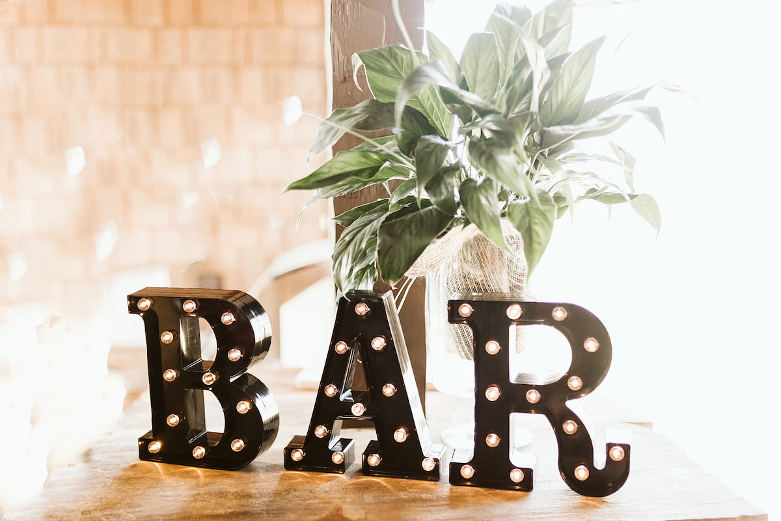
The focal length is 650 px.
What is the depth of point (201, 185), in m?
1.078
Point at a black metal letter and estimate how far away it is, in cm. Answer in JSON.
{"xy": [535, 396], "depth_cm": 76.9}
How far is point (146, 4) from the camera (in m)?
1.037
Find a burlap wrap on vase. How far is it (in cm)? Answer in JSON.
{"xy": [466, 275], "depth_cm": 82.9}
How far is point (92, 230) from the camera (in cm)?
106.8
